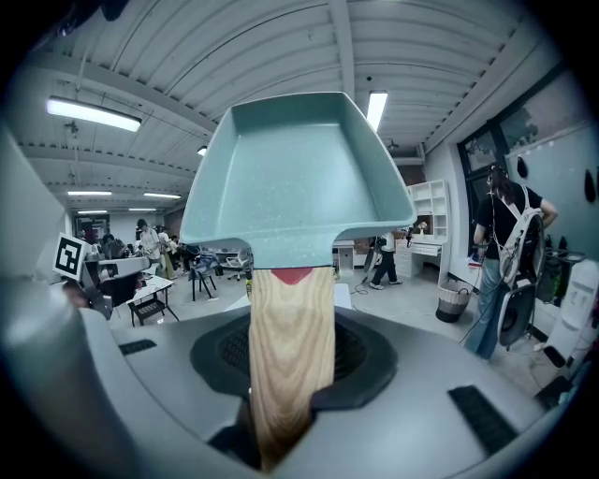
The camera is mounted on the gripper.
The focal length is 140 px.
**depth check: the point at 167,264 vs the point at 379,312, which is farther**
the point at 167,264

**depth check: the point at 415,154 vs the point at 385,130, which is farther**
the point at 415,154

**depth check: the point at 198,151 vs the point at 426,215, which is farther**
the point at 426,215

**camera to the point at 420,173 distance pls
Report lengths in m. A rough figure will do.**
2.7m

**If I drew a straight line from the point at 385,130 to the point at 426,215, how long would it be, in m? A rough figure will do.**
2.0m

